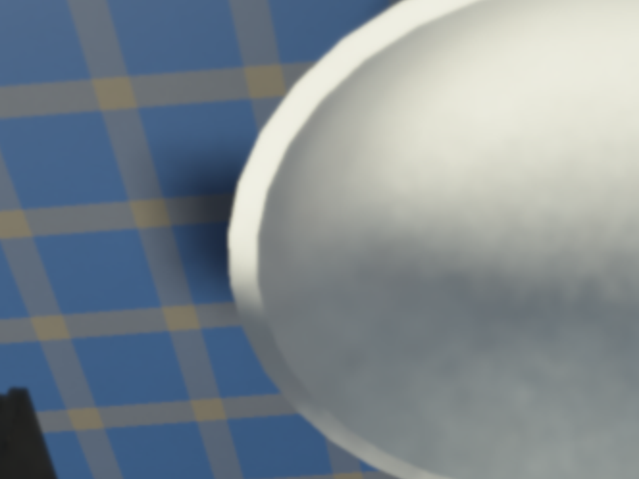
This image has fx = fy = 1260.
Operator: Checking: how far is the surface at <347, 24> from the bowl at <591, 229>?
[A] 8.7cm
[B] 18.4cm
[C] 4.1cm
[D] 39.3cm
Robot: C
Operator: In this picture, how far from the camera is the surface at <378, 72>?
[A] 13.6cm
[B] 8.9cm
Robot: A
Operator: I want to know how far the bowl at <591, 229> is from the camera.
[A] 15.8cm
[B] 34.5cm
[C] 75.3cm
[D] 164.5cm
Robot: A
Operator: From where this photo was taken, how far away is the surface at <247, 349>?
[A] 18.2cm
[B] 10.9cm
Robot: A
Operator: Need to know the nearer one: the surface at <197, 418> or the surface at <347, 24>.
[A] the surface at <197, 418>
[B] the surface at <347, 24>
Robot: B
